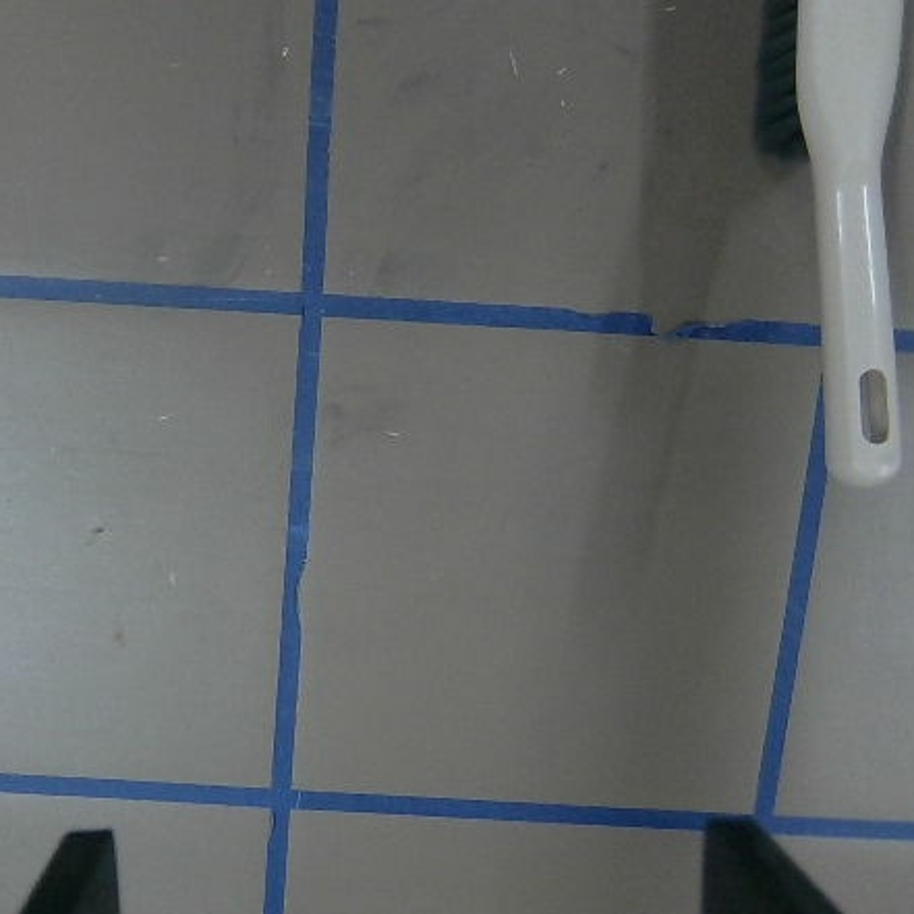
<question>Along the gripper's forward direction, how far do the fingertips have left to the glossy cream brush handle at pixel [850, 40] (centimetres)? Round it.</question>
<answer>22 cm</answer>
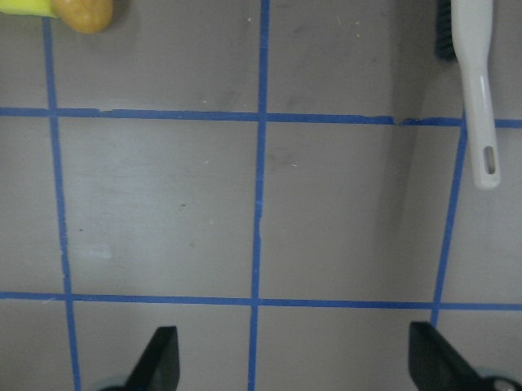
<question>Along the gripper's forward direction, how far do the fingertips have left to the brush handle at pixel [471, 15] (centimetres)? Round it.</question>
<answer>23 cm</answer>
